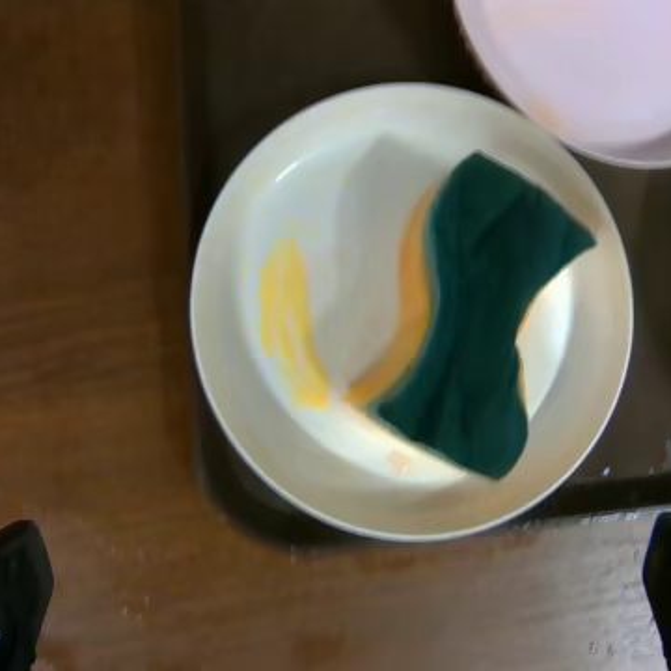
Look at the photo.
L/R of the green sponge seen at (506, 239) w.r.t. gripper: right
the small tray seen at (282, 53) distance from fingertips: 9.3 inches
tool tip to the green sponge along axis: 6.3 inches
